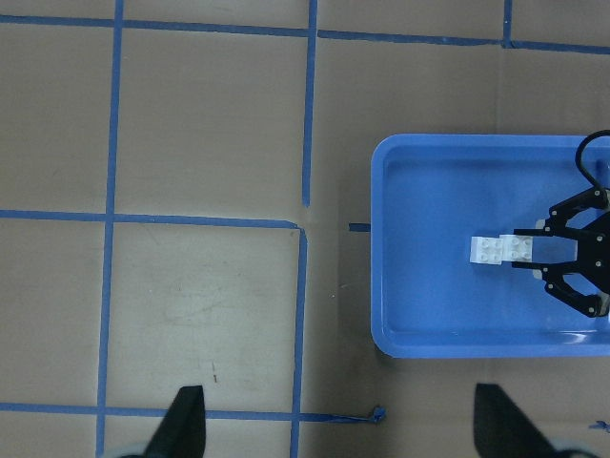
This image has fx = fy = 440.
the blue tray at pixel 443,190 camera distance (centimetres):
55.8
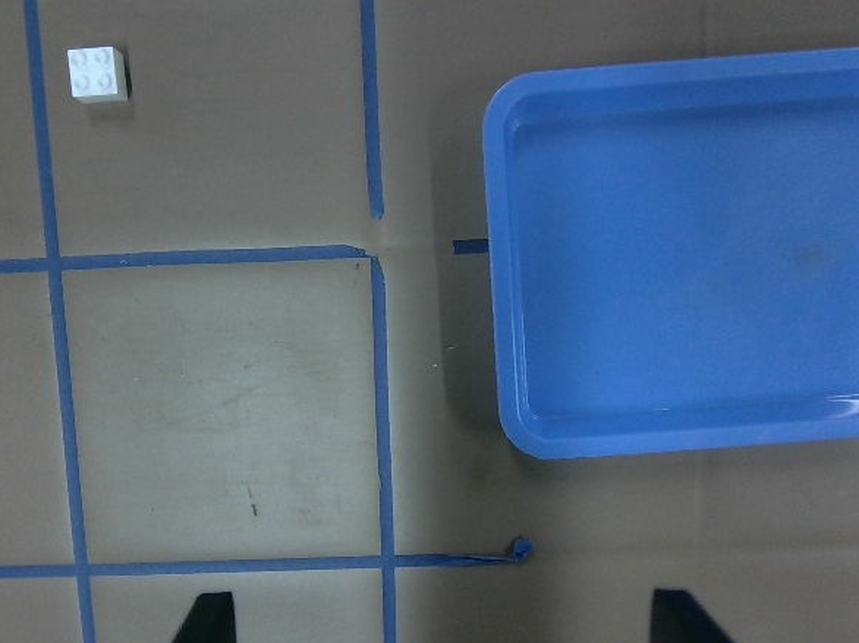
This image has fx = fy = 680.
the blue tray at pixel 675,201 camera distance (centimetres):
49.2
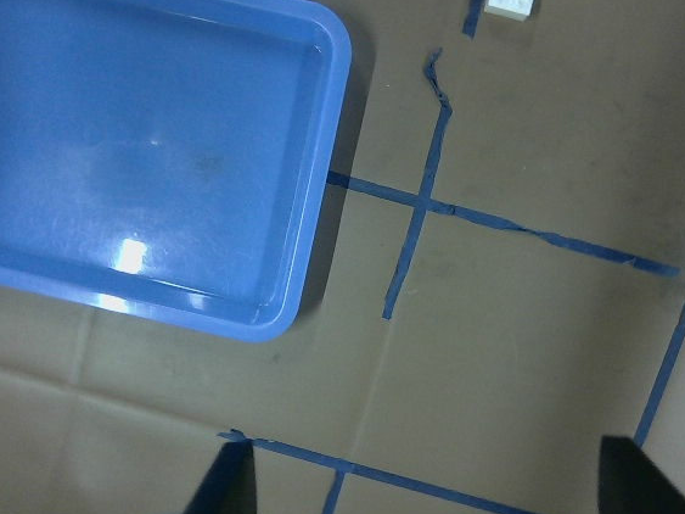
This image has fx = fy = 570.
the blue tray at pixel 167,101 camera distance (centimetres):
45.7
